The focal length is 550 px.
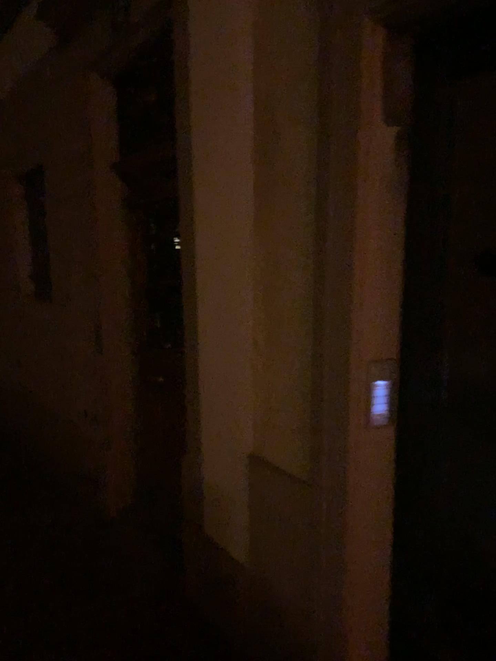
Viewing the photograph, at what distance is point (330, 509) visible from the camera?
1.67 m

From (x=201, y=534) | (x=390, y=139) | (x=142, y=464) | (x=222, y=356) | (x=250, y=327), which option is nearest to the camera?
(x=390, y=139)

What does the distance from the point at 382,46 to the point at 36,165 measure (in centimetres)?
320

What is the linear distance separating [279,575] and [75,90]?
9.27 ft

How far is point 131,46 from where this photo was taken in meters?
2.62

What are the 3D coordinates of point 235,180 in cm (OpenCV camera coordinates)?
(-4, -50, 195)

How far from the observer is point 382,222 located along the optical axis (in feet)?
5.03

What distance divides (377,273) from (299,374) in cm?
42

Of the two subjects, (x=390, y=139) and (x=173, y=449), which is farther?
(x=173, y=449)

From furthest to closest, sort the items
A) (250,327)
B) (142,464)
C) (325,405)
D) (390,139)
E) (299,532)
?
(142,464) > (250,327) > (299,532) > (325,405) > (390,139)

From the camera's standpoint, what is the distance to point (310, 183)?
1.65 metres

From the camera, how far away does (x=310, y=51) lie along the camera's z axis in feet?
5.26

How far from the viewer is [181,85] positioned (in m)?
2.18

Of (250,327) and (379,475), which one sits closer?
(379,475)

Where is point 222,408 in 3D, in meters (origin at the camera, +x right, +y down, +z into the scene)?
(-0.10, 0.33, 2.16)

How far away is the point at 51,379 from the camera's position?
417cm

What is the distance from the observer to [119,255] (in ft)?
10.3

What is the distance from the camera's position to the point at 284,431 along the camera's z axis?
6.07ft

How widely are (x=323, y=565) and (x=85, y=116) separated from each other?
2662mm

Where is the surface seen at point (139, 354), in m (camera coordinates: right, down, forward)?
(-0.63, 0.18, 3.24)

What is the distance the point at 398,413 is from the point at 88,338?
2.33 meters

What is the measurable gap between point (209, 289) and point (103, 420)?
159cm

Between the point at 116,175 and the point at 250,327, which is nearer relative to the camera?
the point at 250,327
